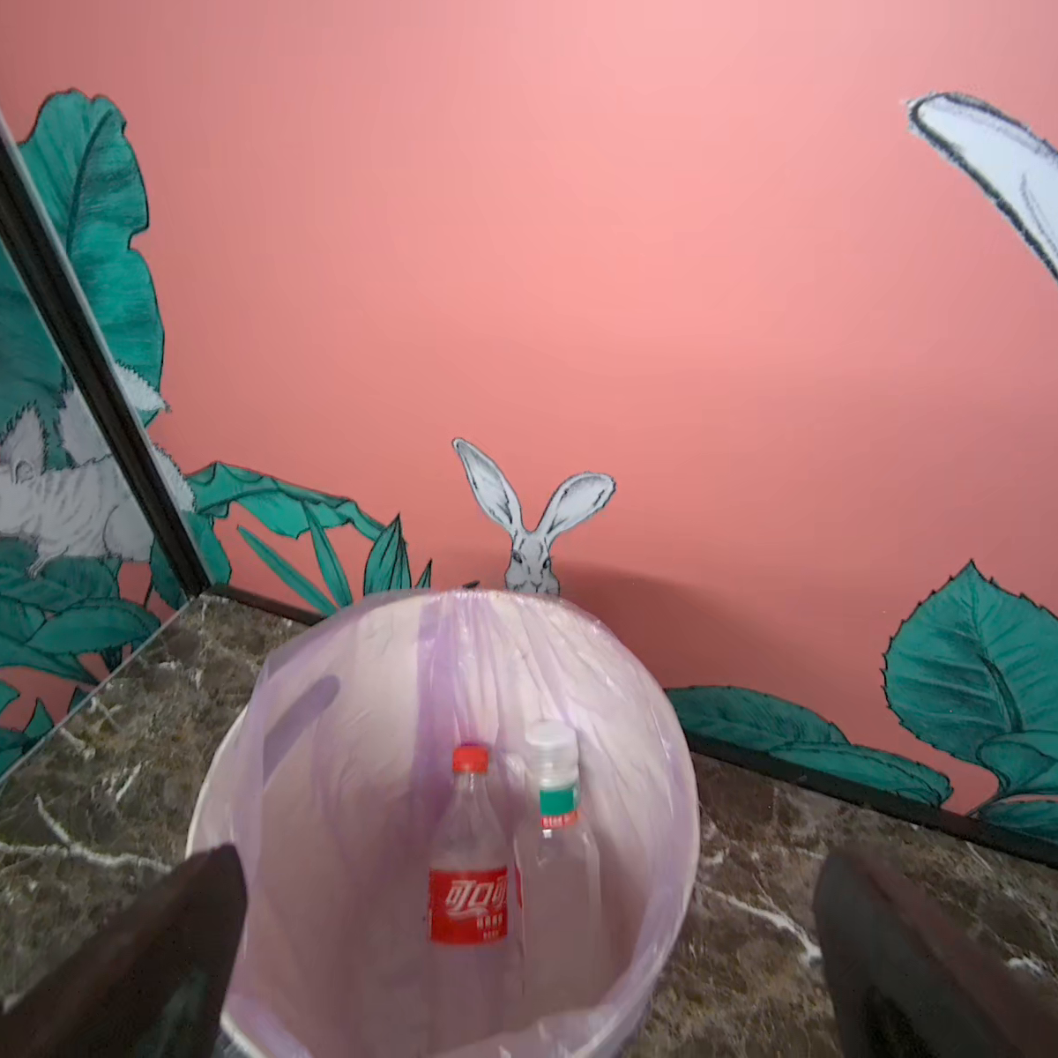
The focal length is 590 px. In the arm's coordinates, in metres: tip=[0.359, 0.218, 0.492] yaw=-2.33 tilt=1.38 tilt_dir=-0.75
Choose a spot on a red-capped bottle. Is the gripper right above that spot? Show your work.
Red-capped bottle: at (469, 877)
Spot straight below the gripper: below the image
Gap right in the image ~ -0.047 m
Gap up in the image ~ 0.161 m
Image right, in the arm's axes = (cos(yaw), sin(yaw)) = (cos(-2.33), sin(-2.33)) = (-0.688, -0.725)
Image up, in the arm's axes = (-sin(yaw), cos(yaw)) = (0.725, -0.688)
Move = gap right * image right + gap up * image up = -0.047 * (-0.688, -0.725) + 0.161 * (0.725, -0.688) = (0.149, -0.077) m
Target = tip + move = (0.359, 0.218) + (0.149, -0.077) = (0.508, 0.141) m
Length of the move = sqrt(0.149**2 + (-0.077)**2) = 0.168 m
Lined up (within 0.02 m)? 0.168 >= 0.02, so no
